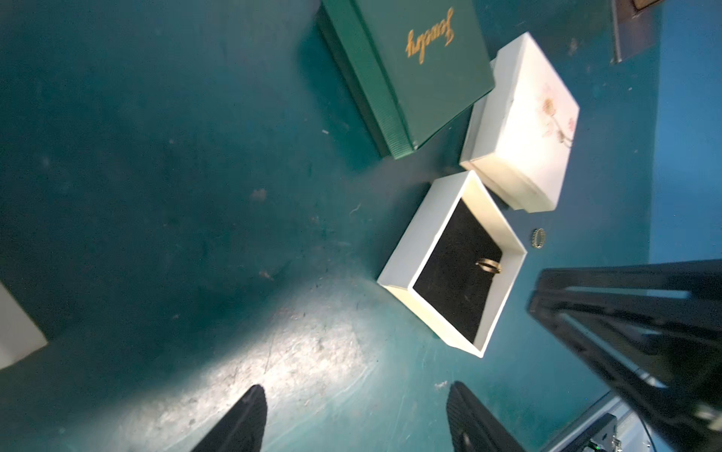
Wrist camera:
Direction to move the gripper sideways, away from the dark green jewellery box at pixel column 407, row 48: left.
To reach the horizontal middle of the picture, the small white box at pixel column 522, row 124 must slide left.
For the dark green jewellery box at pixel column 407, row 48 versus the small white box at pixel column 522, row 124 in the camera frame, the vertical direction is up.
